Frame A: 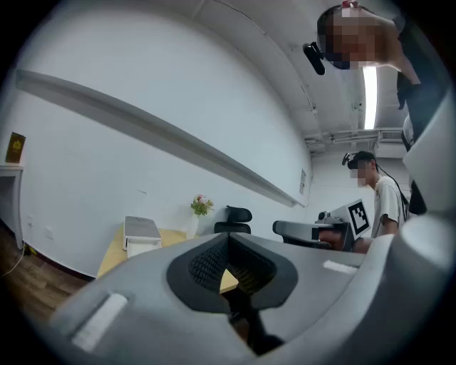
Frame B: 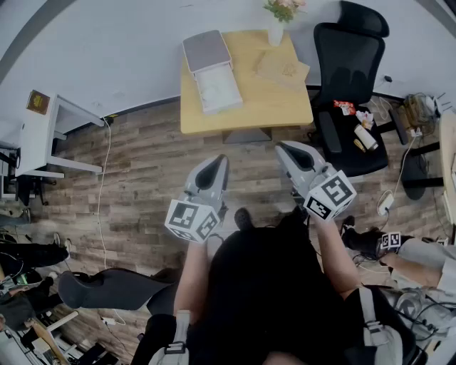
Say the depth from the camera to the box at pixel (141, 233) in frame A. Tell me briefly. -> Close to 1.5 ft.
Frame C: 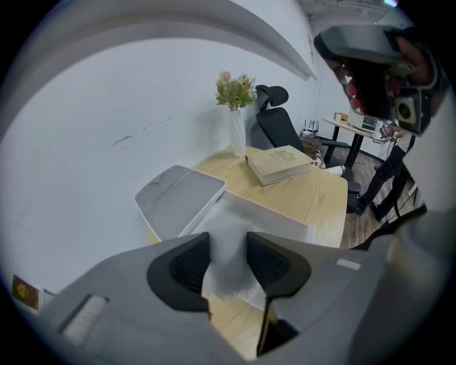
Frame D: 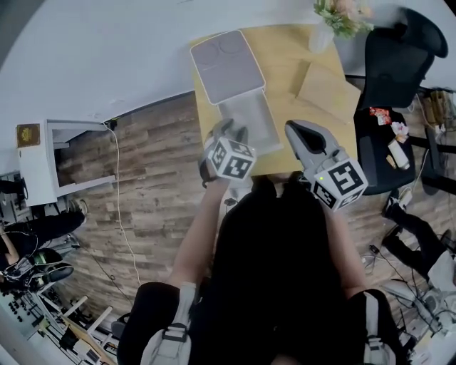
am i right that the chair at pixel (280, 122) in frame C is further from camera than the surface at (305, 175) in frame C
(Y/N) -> Y.
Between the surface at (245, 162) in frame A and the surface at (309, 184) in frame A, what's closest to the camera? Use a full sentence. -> The surface at (245, 162) in frame A is nearer the lens.
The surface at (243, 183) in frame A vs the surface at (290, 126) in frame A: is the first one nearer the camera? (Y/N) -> Y.
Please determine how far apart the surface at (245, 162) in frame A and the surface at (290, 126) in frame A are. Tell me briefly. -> That's roughly 5.4 ft.
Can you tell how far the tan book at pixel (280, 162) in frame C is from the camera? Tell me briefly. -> It's roughly 1.2 ft from the lens.
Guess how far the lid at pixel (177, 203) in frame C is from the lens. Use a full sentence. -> The camera is 0.8 ft from the lid at pixel (177, 203) in frame C.
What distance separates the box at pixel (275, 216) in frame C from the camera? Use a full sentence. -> The box at pixel (275, 216) in frame C sits about 0.7 ft away.
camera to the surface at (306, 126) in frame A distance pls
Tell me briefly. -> Around 7.1 ft.
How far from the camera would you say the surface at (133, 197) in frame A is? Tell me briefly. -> That's 2.1 ft.
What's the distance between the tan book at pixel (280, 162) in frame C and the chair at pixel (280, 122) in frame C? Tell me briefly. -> Best guess: 2.0 ft.
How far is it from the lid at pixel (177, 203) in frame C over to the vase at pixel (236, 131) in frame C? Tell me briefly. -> Close to 1.2 ft.
